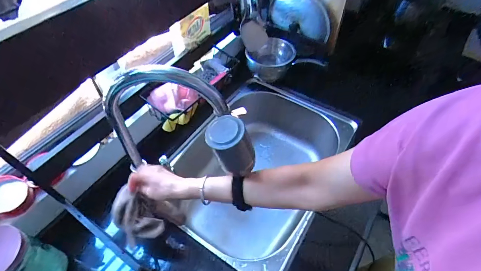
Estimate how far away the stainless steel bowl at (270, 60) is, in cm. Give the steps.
Edges: (245, 54), (296, 54)
Physical size: about 16.9 cm
Apparent size = 296 - 245 = 51 px
Focal length: about 270 px
Distance from the camera = focal length * physical size / apparent size = 270 * 16.9 / 51 = 89.5 cm
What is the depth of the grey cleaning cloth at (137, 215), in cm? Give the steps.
Edges: (121, 187), (157, 237)
Physical size: about 12.4 cm
Apparent size = sqrt((157 - 121)^2 + (237 - 187)^2) = 62 px
Distance from the camera = focal length * physical size / apparent size = 270 * 12.4 / 62 = 54.0 cm
